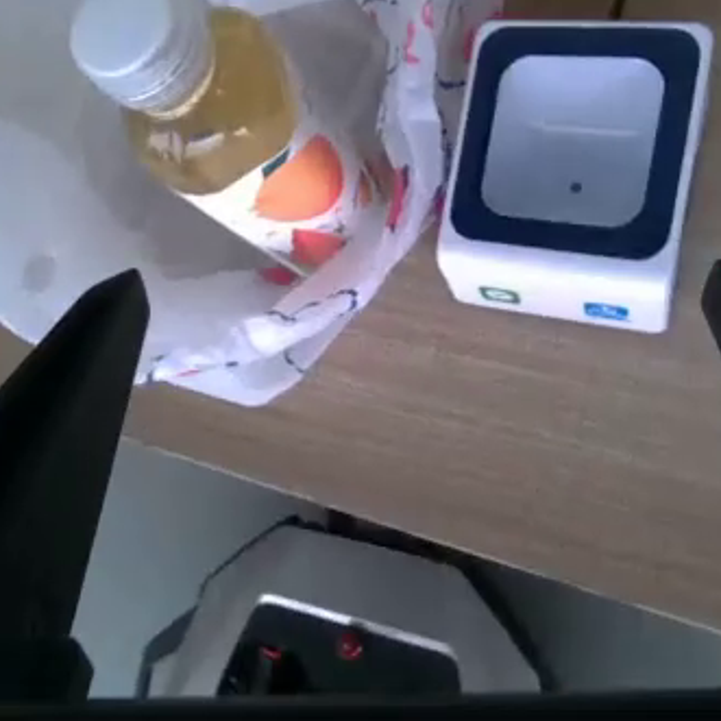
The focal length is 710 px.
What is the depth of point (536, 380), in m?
0.33
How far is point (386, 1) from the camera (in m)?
0.29
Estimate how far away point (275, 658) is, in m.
0.91
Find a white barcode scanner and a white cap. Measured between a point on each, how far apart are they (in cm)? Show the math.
White barcode scanner: at (582, 112), depth ≈ 28.3 cm
White cap: at (138, 38), depth ≈ 21.2 cm
Difference in the image plane ≈ 15.5 cm
Depth difference = 28.3 - 21.2 = 7.1 cm
Straight-line distance = sqrt(difference in the image plane^2 + depth difference^2) = sqrt(15.5^2 + 7.1^2) = 17.0 cm
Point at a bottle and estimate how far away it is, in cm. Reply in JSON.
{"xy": [181, 57], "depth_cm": 21.8}
